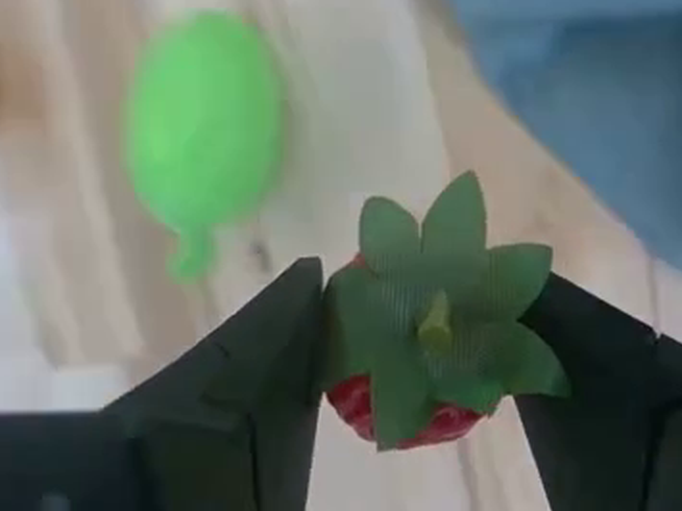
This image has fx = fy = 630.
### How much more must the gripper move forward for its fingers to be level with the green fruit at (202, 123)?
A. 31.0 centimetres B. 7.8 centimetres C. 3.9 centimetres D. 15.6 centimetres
B

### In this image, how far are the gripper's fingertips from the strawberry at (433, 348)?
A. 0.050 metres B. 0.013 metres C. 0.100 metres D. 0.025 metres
D

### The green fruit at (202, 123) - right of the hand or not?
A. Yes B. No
B

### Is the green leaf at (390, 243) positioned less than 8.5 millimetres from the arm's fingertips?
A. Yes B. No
B

